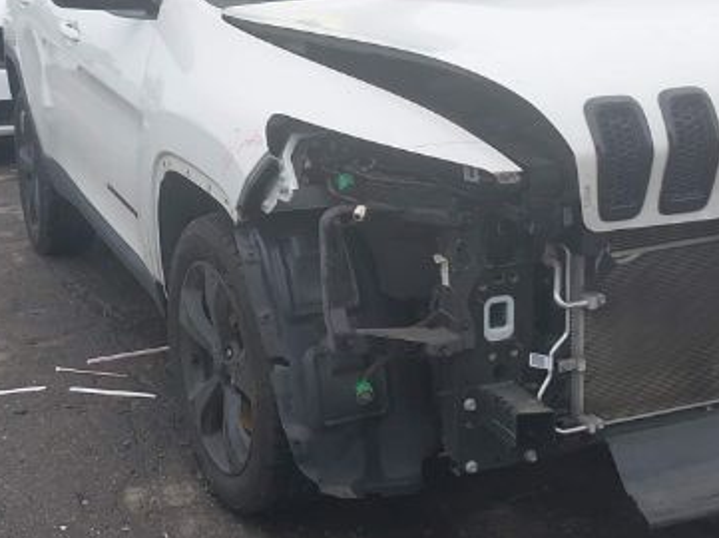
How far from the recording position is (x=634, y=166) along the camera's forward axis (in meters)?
2.62

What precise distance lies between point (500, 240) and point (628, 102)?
393 millimetres

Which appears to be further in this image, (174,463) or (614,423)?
(174,463)

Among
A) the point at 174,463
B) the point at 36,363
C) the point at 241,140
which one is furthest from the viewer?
the point at 36,363

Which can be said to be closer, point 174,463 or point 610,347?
point 610,347

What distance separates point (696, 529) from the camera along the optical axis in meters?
3.42

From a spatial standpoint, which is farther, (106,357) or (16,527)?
(106,357)

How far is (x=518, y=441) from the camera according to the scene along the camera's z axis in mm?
2865

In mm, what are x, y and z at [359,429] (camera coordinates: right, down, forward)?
(0, 369, 3024)

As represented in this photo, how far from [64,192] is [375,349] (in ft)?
9.17

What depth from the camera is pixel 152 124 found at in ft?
12.3

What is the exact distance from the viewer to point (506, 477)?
12.4 feet

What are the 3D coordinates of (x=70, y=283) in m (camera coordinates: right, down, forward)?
(-1.30, 0.07, 5.92)

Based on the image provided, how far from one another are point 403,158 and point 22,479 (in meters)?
1.85

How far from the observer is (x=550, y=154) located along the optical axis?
2652 millimetres

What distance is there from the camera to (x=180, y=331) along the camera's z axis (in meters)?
3.76

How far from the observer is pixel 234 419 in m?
3.54

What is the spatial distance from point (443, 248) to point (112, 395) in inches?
82.2

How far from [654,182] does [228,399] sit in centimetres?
143

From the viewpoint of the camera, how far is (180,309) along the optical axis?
12.2 feet

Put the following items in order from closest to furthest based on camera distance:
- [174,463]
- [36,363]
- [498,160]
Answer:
[498,160]
[174,463]
[36,363]

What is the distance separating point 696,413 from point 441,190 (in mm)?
856

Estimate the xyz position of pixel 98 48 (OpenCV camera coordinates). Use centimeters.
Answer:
(-88, -74, 440)
